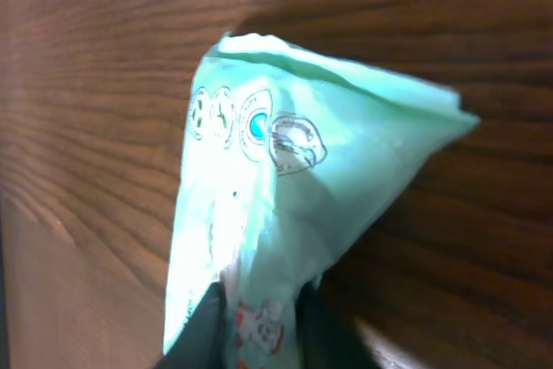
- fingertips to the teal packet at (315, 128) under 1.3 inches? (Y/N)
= N
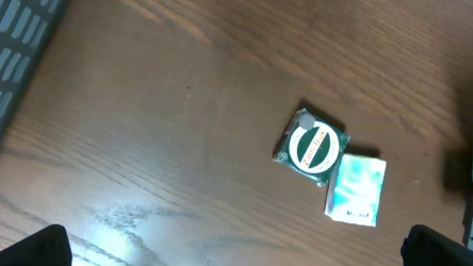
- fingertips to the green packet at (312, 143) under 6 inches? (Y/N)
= N
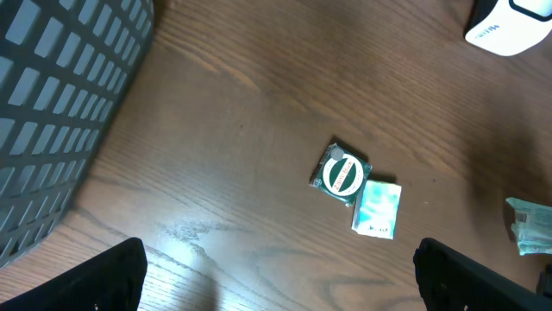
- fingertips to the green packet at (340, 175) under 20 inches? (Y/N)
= Y
